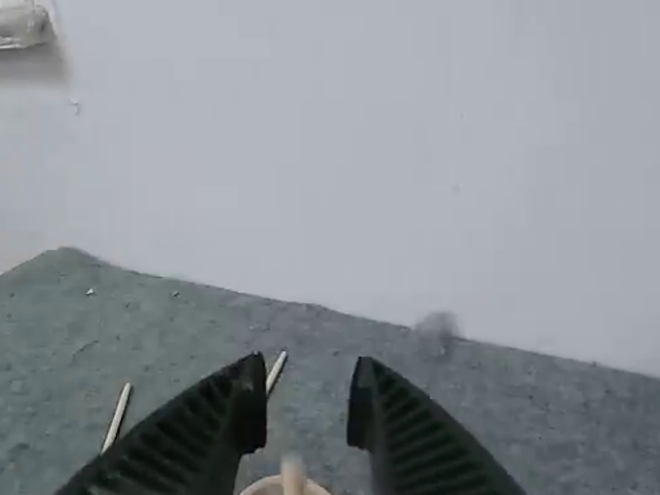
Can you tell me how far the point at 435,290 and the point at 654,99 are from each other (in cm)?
21.7

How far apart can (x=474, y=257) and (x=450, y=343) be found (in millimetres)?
77

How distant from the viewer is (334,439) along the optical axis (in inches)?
16.68

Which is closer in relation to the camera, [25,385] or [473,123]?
[473,123]

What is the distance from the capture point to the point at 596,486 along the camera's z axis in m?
0.38

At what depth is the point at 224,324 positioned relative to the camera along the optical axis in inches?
21.68

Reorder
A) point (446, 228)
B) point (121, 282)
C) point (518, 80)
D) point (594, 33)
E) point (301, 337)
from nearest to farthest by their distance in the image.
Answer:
point (594, 33), point (518, 80), point (446, 228), point (301, 337), point (121, 282)

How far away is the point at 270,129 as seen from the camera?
498 millimetres

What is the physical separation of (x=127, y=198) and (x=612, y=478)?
0.49 m

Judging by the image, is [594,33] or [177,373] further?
[177,373]

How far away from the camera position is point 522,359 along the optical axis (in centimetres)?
47.9

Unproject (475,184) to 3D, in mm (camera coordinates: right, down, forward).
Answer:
(108, -47, 450)

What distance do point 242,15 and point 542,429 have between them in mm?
370

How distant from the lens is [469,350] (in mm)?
494

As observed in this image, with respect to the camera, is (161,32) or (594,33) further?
(161,32)

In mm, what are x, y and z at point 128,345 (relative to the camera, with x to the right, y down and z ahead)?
(-180, 88, 533)

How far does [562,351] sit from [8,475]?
424 millimetres

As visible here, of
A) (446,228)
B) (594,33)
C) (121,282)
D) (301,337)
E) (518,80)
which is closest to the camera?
(594,33)

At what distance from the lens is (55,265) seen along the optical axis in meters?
0.66

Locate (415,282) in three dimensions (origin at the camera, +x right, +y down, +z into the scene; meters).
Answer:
(0.074, 0.030, 0.517)

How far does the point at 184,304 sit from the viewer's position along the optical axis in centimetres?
58.1

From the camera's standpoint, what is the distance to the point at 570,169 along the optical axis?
1.364 feet

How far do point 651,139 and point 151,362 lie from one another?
0.41 meters
